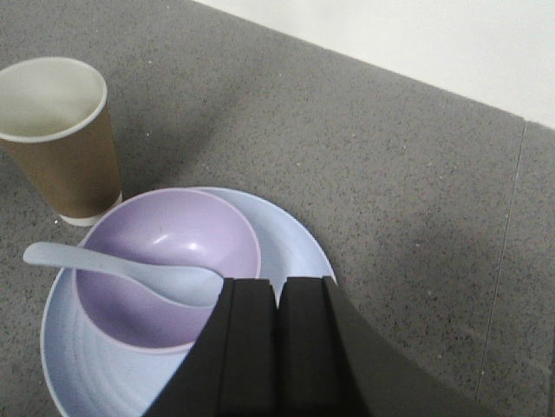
The camera sees the surface at [532, 191] at a depth of 478 millimetres.
Taking depth into account, the surface at [202, 234] and the surface at [74, 65] are 168 millimetres apart.
The distance from the camera to the surface at [350, 234] is 417 millimetres.
The surface at [25, 167] is at a depth of 318 millimetres.
